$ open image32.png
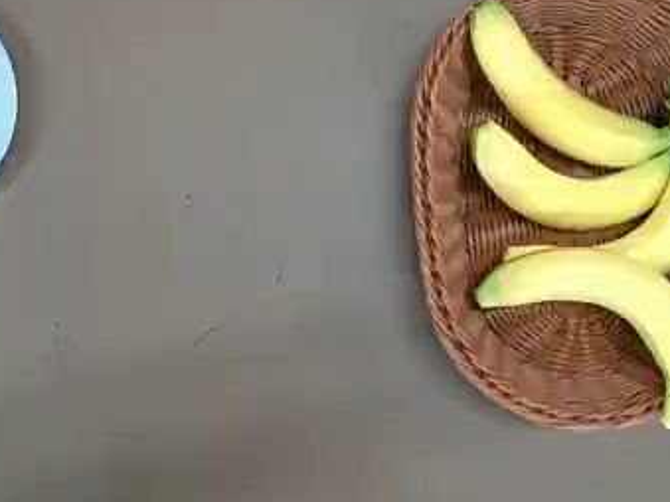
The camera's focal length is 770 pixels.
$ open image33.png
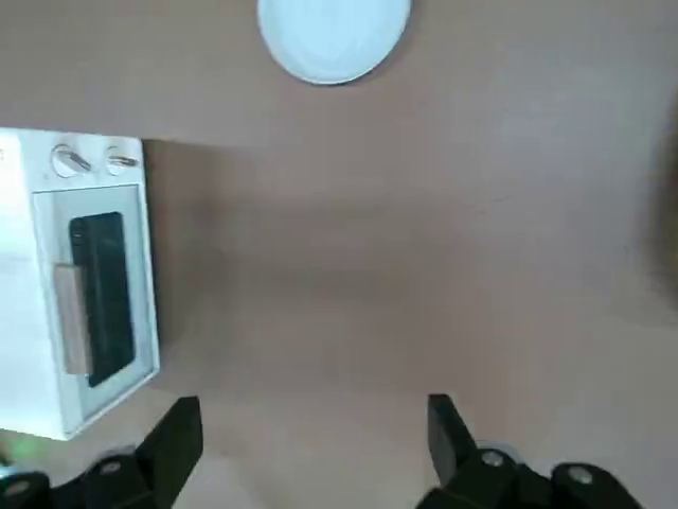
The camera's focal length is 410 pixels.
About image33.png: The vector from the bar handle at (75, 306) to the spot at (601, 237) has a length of 61 centimetres.
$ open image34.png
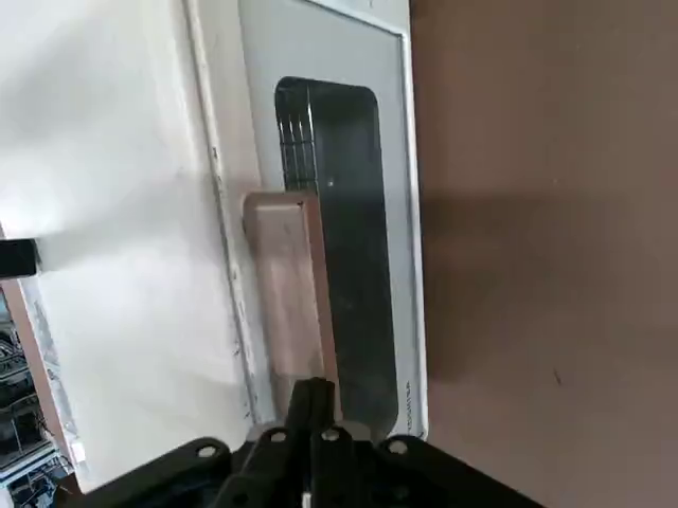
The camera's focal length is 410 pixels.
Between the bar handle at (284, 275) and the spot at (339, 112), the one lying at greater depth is the spot at (339, 112).
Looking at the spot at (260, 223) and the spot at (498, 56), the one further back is the spot at (498, 56).
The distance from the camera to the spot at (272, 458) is 10 centimetres.
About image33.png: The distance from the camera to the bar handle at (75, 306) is 46 centimetres.
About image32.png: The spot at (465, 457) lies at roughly 64 centimetres from the camera.
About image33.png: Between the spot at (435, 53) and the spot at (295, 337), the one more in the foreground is the spot at (435, 53).
